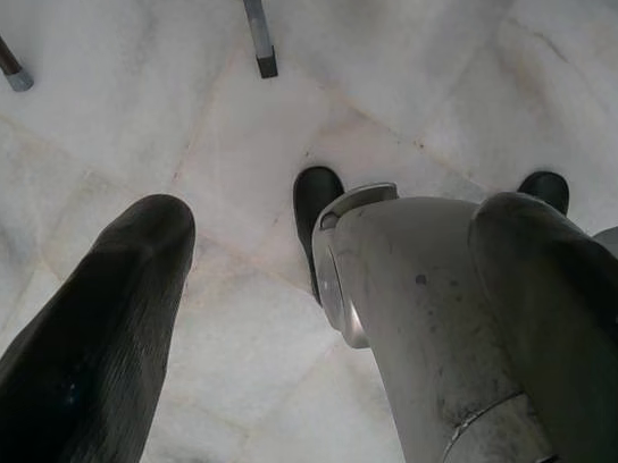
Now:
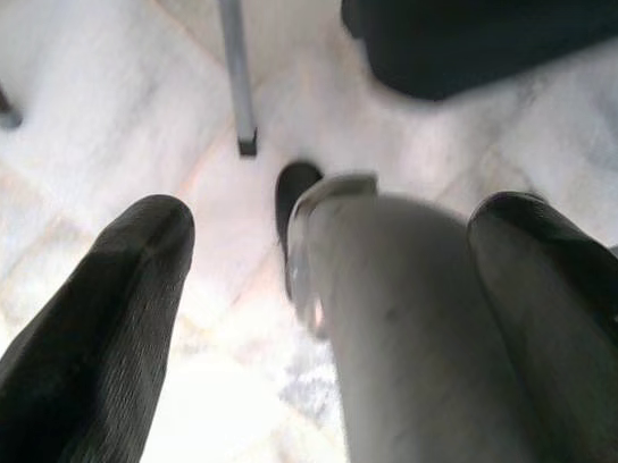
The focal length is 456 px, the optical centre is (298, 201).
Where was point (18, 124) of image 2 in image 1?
[31, 84]
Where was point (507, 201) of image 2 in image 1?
on the gripper
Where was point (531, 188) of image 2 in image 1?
[554, 51]
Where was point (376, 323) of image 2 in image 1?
moved
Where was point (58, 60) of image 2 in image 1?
[55, 13]
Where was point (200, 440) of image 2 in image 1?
[267, 365]
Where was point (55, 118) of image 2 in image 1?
[64, 72]
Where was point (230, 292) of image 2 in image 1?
[268, 213]
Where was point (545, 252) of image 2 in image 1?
on the gripper
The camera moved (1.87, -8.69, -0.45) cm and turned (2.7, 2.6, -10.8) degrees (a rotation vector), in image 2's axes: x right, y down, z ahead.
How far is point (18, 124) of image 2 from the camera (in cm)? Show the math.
Same point in image 1: (31, 84)
Lens distortion: small
Corrected for the turn = (31, 84) rotated by (-2.7, -2.6, 10.8) degrees = (32, 53)
Parallax in y = 53 - 124 = -71 px
Pixels from centre = 53 - 201 = -148 px
Depth = (focal length * move down - pixels from centre * move ahead) / parallax = (456 * (-8.69) - (-148) * (-0.45)) / (-71) = (-3962.64 - 66.6) / (-71) = -4029.24 / (-71) = 56.7 cm
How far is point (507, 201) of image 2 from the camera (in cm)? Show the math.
Same point in image 1: it moves with the camera, so can't triangulate
Depth ≈ 9.6 cm
